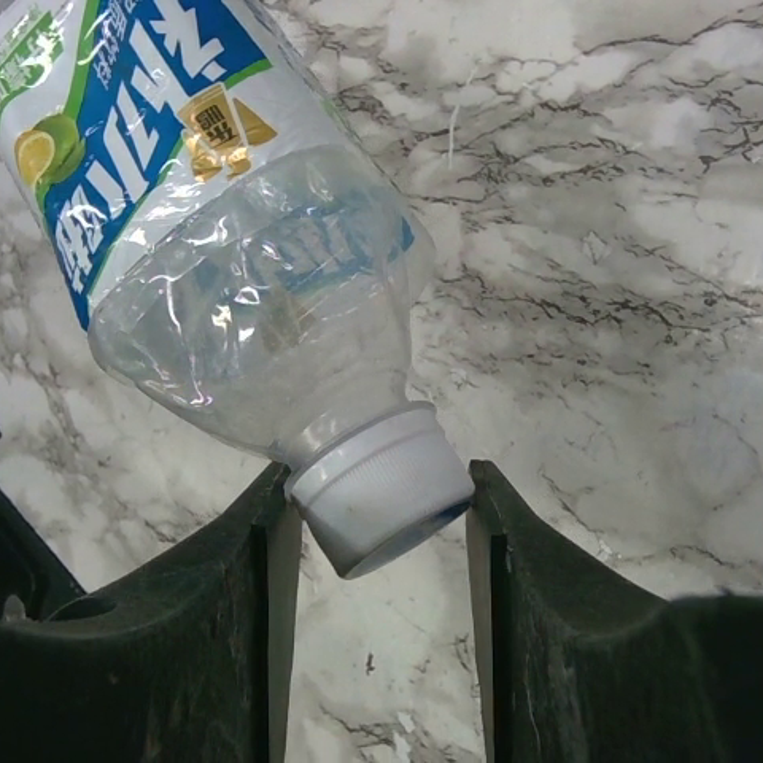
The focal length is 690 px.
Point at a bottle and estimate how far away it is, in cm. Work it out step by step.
Location: (240, 242)
Edges: (80, 318), (387, 179)
Size in the image = √((387 − 80)² + (318 − 179)²) = 337 px
True size ≈ 6.0 cm
Depth = focal length × true size ÷ size in the image = 690 × 6.0 ÷ 337 = 12.3 cm
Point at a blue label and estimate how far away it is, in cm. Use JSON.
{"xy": [147, 38], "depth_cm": 12.1}
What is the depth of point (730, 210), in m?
0.209
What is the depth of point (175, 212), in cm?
11.5
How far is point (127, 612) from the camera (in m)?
0.070
